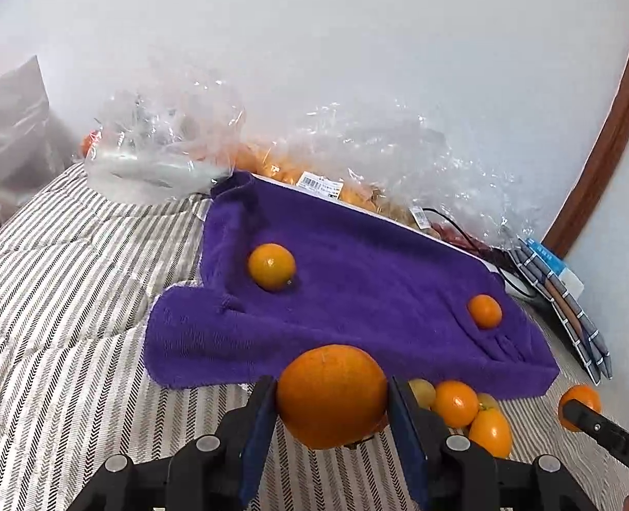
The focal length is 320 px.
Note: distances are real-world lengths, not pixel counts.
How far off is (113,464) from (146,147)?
237 millimetres

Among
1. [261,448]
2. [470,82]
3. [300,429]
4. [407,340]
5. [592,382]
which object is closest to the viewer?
[261,448]

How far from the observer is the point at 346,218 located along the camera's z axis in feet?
1.15

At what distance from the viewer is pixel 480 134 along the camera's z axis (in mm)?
512

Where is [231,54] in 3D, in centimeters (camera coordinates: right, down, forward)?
(-12.3, -29.9, 38.7)

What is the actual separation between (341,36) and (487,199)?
36.1cm

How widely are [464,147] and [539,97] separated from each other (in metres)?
0.23

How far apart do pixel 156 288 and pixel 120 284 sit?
27 millimetres

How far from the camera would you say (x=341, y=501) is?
12.0 cm

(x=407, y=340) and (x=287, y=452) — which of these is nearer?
(x=287, y=452)

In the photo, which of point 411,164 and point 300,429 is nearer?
point 300,429

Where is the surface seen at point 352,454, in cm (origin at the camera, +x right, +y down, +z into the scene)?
(2.0, 10.7, 14.6)

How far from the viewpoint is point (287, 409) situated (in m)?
0.10

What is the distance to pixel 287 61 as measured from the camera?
1.339ft

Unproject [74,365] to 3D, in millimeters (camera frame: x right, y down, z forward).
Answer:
(-131, 53, 126)

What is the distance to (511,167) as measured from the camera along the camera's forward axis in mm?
555

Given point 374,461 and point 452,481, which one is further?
point 374,461

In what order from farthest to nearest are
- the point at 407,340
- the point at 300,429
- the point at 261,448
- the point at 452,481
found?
the point at 407,340
the point at 300,429
the point at 261,448
the point at 452,481

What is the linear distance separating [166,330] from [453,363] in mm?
177

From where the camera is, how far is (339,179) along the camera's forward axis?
0.43 metres

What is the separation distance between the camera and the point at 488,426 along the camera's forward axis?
0.519 ft

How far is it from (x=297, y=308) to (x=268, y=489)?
0.433 ft

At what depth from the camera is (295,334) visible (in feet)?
0.53
